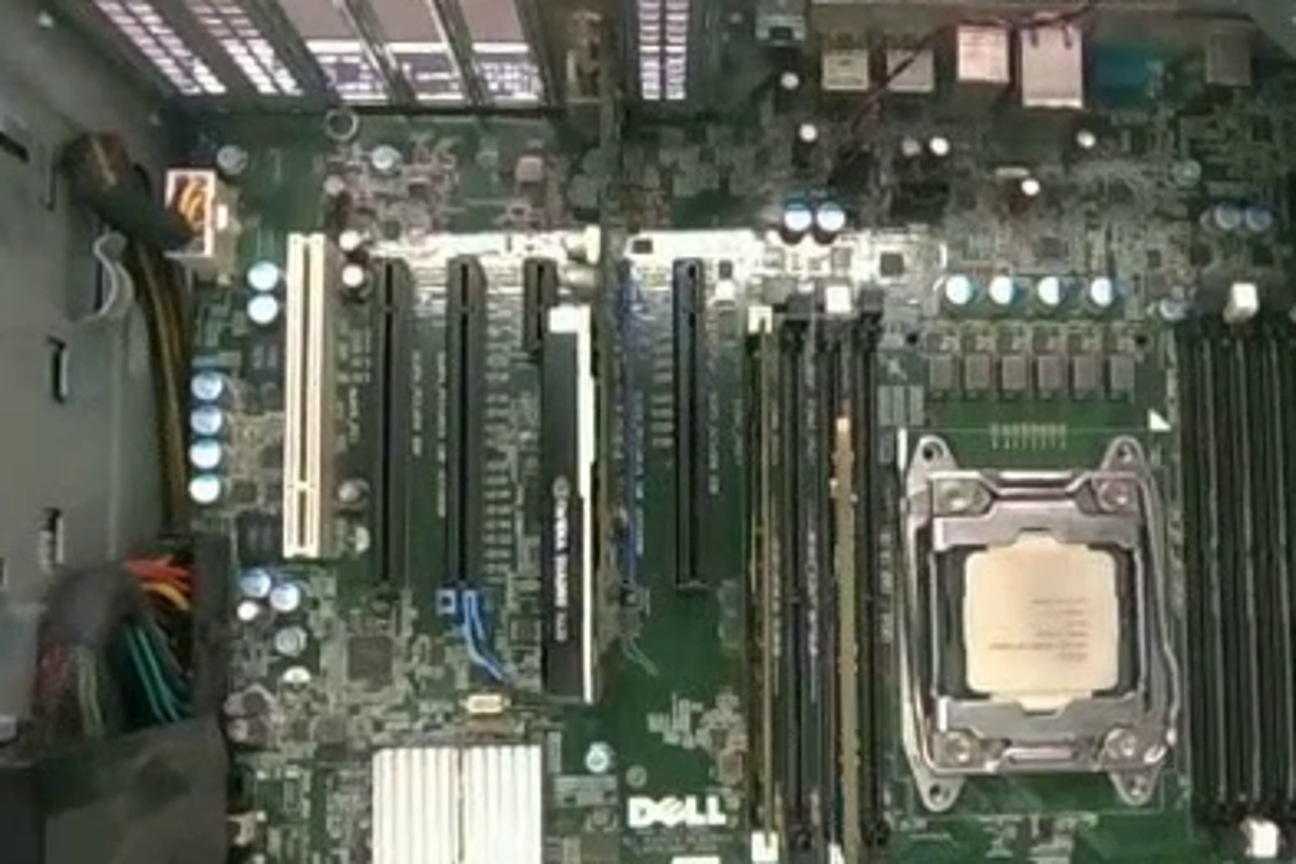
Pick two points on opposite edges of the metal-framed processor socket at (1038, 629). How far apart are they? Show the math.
Real span: about 8.3 cm
Opposite edges: (1038, 469), (1038, 770)
Apparent span = 770 - 469 = 301 px
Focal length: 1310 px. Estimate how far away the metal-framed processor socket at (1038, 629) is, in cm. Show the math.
Depth = focal length * real span / apparent span = 1310 * 8.3 / 301 = 36.1 cm
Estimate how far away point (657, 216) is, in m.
0.368
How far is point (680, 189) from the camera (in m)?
0.369
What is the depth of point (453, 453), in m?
0.353
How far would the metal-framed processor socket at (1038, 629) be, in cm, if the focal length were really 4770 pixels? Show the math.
Depth = focal length * real span / apparent span = 4770 * 8.3 / 301 = 131.5 cm
